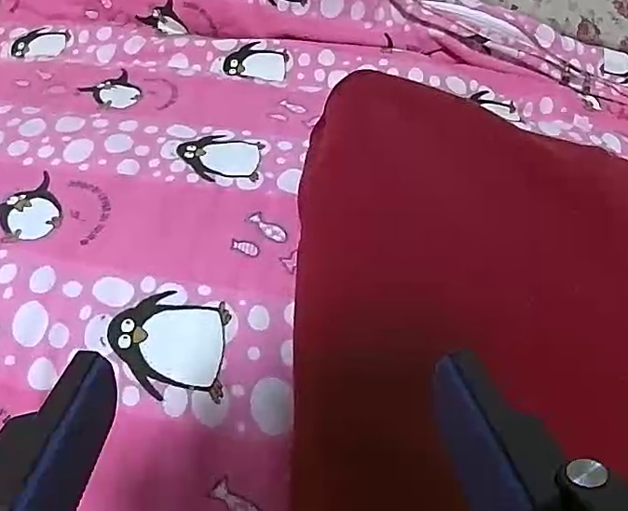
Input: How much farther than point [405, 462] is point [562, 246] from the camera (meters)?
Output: approximately 0.054 metres
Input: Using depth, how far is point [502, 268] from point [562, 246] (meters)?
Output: approximately 0.032 metres
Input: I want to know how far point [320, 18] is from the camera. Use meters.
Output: approximately 0.443 metres
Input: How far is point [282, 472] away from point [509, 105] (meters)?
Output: approximately 0.355 metres
